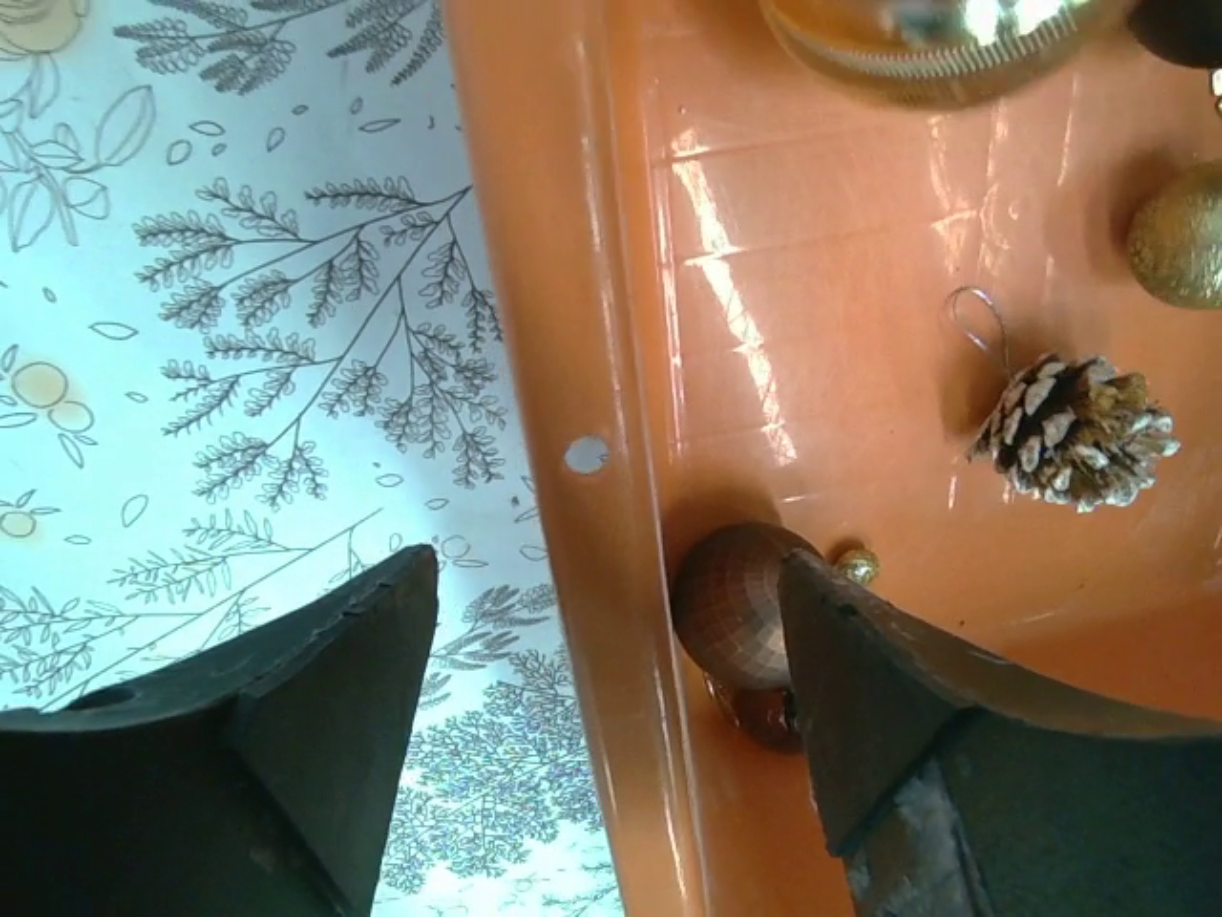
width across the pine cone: 4.6 cm
